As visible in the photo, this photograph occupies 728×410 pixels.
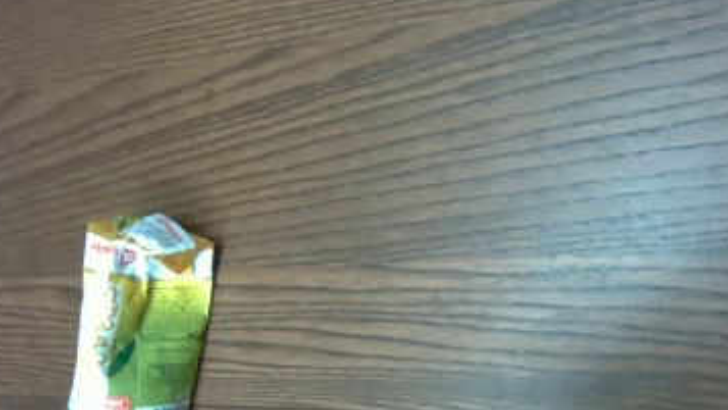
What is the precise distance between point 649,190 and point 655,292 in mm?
45

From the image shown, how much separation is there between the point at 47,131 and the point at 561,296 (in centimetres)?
32.7

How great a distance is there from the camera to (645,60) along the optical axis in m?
0.29

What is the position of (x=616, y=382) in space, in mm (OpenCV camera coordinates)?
(112, 78, 279)

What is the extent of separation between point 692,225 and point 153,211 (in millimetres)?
285

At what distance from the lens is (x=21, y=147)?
43.7 centimetres

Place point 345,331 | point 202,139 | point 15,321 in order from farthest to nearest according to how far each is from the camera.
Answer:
point 15,321
point 202,139
point 345,331

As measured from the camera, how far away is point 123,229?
34.6 centimetres

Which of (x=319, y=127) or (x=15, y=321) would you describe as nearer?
(x=319, y=127)

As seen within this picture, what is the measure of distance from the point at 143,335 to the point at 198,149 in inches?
4.20

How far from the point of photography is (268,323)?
13.89 inches

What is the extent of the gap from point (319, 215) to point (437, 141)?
0.07m

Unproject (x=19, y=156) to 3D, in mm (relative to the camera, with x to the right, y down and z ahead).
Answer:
(-215, -30, 437)

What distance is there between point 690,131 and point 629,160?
0.03 meters

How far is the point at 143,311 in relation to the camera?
1.125ft

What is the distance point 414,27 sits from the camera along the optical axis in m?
0.34

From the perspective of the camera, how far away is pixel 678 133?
281 millimetres

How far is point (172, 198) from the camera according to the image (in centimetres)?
38.6

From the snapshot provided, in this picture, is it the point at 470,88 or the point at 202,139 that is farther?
the point at 202,139

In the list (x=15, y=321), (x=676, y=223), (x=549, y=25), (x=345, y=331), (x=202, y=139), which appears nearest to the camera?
(x=676, y=223)

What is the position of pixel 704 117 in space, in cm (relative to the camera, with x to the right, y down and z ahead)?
(14.8, -3.8, 27.8)

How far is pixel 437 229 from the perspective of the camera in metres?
0.32
